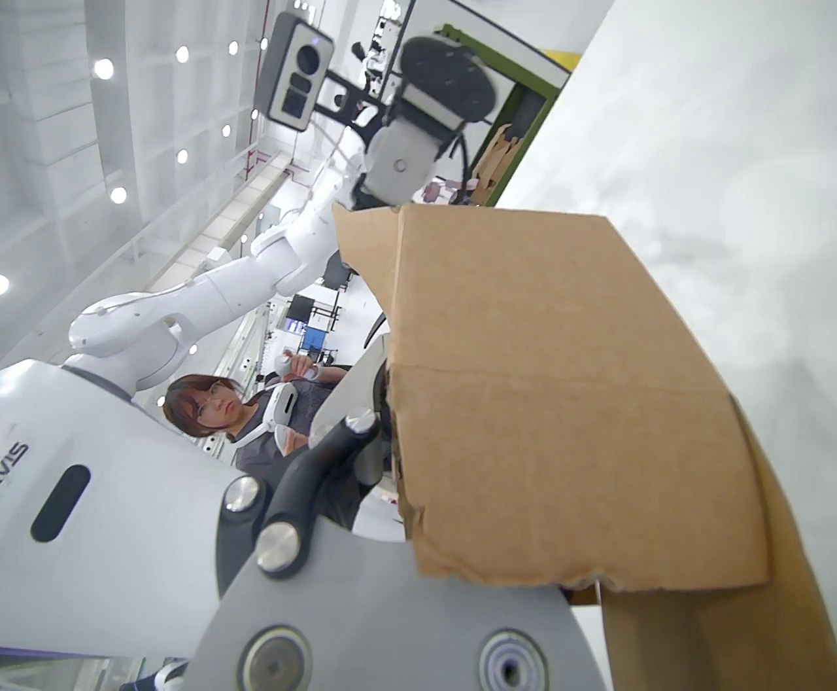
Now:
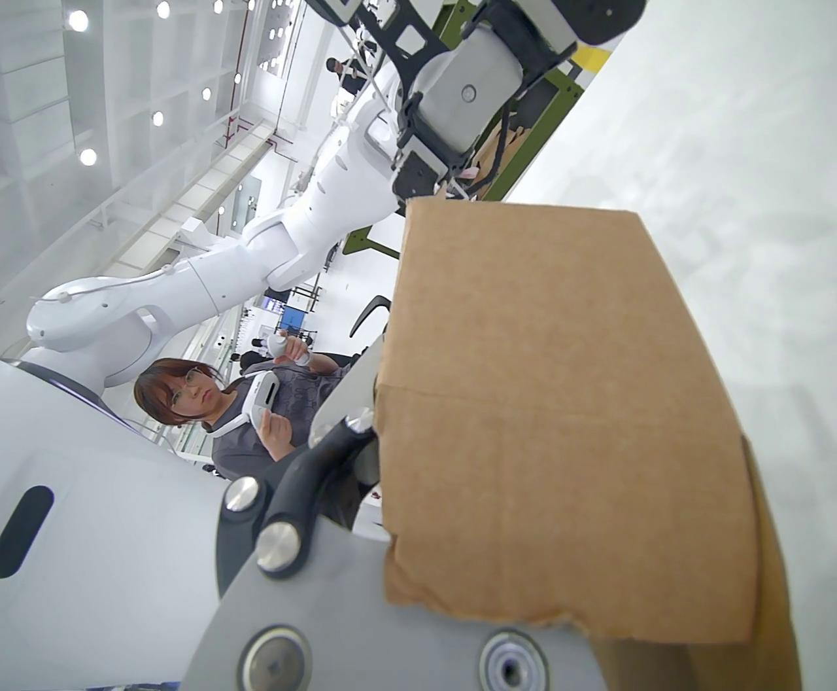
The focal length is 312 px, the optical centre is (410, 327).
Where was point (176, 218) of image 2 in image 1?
[202, 249]
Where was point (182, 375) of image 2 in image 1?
[207, 388]
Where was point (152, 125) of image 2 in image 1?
[177, 163]
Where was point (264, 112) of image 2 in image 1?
[281, 144]
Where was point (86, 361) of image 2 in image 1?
[120, 366]
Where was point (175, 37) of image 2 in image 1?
[195, 79]
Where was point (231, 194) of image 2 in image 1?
[252, 223]
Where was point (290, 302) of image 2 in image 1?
[311, 323]
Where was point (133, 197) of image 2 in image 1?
[161, 231]
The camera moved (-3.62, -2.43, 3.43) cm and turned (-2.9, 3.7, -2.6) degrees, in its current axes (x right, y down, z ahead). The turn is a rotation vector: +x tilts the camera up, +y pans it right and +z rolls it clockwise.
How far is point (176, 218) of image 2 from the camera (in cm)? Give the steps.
Same point in image 1: (202, 249)
Lens distortion: too large to triangulate
Depth ~ 489.5 cm
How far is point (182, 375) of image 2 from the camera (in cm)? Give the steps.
Same point in image 1: (207, 388)
Lens distortion: small
Corrected for the turn = (207, 388) rotated by (2.9, -3.7, 2.6) degrees = (176, 364)
Parallax in y = 364 - 375 = -11 px
Pixels from centre = 364 - 327 = 37 px
Depth = (focal length * move down - pixels from centre * move ahead) / parallax = (312 * (-2.43) - 37 * 3.43) / (-11) = (-758.16 - 126.91) / (-11) = -885.07 / (-11) = 80.5 cm
